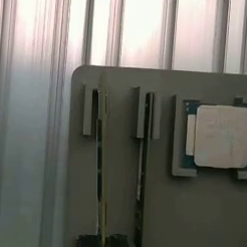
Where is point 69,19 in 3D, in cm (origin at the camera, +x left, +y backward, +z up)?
(4.0, -29.0, 7.7)

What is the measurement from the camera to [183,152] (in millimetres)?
284

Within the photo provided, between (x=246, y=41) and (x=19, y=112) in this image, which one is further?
(x=246, y=41)

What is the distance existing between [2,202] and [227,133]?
0.169 metres

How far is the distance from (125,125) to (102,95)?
0.106 ft

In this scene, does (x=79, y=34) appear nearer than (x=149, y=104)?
No

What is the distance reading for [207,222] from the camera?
0.975 feet

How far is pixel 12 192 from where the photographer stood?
0.286 metres

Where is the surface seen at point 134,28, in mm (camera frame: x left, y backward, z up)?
(-7, -297, 70)

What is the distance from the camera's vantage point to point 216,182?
298 millimetres

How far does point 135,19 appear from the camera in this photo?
29.7 centimetres

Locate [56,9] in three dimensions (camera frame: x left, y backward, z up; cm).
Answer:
(5.0, -29.0, 8.5)

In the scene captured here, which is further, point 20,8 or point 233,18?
point 233,18

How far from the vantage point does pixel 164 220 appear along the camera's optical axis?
0.292 metres

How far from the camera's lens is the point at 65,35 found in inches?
11.48

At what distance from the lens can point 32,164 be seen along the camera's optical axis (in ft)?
0.944

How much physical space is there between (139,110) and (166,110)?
0.093 ft

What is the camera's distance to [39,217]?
28.9 cm

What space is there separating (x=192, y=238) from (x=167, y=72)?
0.122 meters

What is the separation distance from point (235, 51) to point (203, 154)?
8.4 cm

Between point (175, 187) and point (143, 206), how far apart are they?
0.107ft
